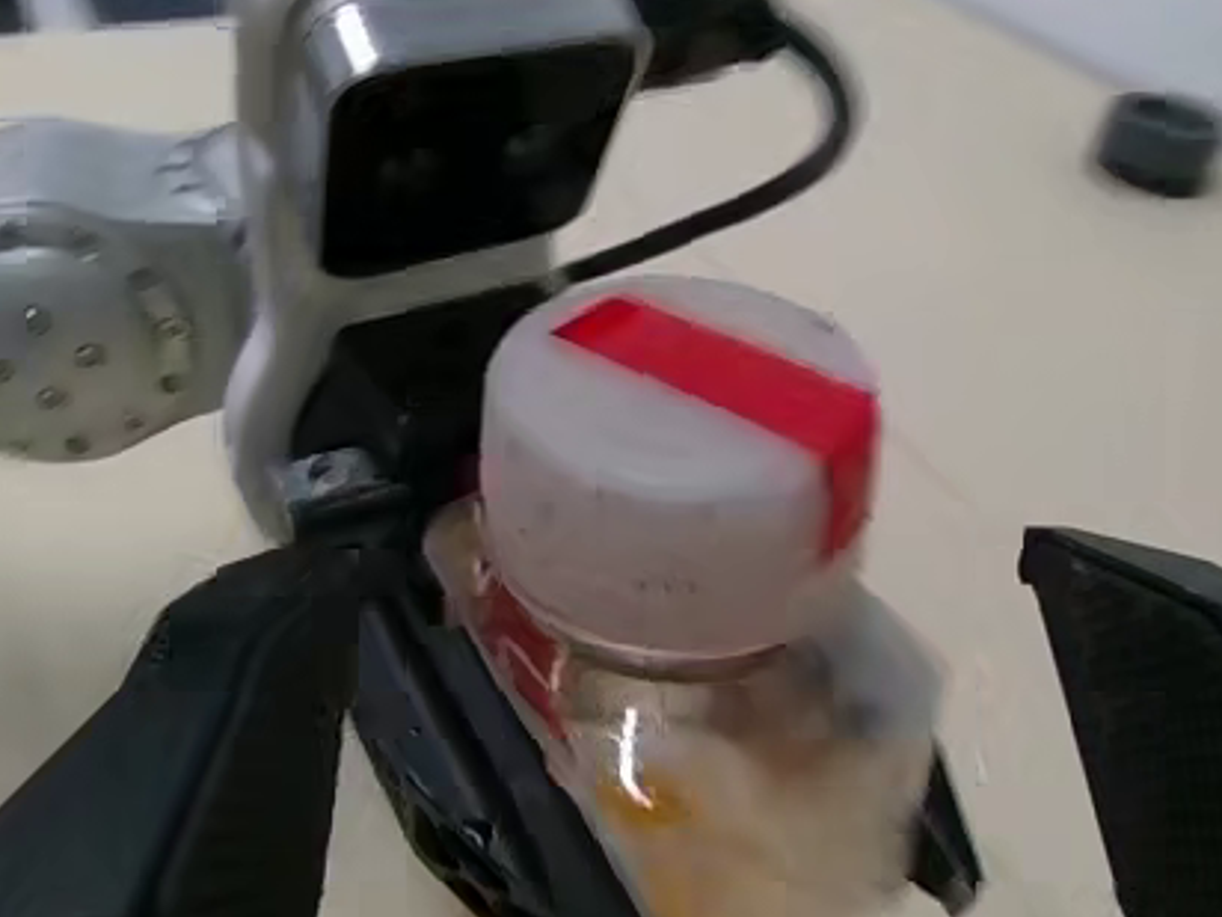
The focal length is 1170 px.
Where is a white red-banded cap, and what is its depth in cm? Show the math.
Pixel: (677, 422)
Edge pixels: (481, 449), (871, 482)
Span in pixels = sqrt((871 - 481)**2 + (482 - 449)**2) = 391 px
Physical span ~ 3.9 cm
Distance from the camera = focal length * physical span / span in pixels = 1170 * 3.9 / 391 = 11.7 cm
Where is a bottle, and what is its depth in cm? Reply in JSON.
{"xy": [645, 565], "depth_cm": 10.9}
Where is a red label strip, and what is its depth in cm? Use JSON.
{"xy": [784, 396], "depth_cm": 11.6}
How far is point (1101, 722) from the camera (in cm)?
9.0
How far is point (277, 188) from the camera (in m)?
0.161
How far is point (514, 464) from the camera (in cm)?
11.5
